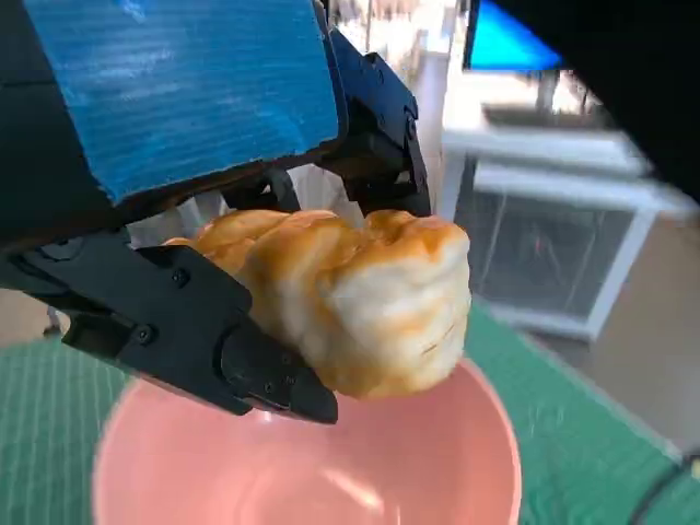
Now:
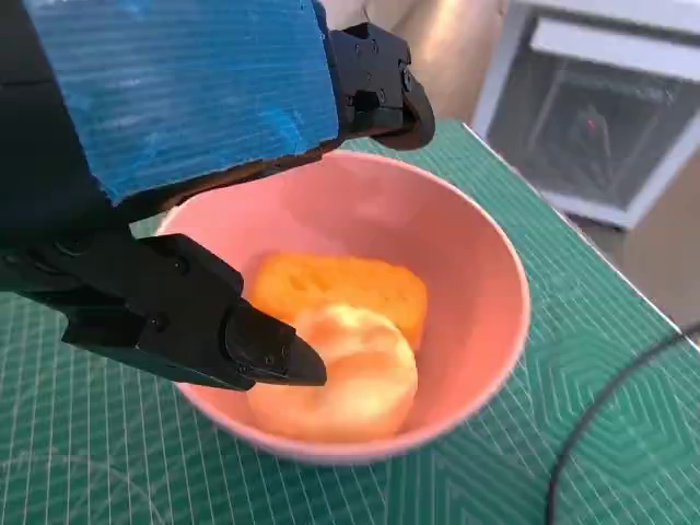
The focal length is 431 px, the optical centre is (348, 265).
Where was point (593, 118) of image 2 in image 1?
[539, 239]
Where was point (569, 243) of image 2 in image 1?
[544, 367]
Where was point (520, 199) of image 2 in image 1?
[489, 326]
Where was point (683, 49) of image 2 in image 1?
[600, 184]
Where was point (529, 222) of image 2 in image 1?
[502, 349]
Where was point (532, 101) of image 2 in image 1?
[481, 230]
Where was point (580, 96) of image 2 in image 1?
[523, 224]
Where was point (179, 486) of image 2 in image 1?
out of view
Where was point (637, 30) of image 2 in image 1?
[559, 170]
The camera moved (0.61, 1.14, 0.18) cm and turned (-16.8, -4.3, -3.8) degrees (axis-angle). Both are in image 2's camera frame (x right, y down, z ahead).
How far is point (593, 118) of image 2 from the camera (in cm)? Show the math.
Match in image 1: (539, 239)
Lens distortion: small
Without the rotation = (539, 239) rotated by (16.8, 4.3, 3.8) degrees = (598, 118)
Disparity in x = 598 - 593 = 5 px, too small to triangulate
Estimated depth ~ 101.4 cm
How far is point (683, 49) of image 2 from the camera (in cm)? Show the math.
Match in image 1: (600, 184)
Lens distortion: small
Without the rotation = (600, 184) rotated by (16.8, 4.3, 3.8) degrees = (686, 55)
Disparity in y = 55 - 49 = 6 px, too small to triangulate
Estimated depth ~ 75.7 cm
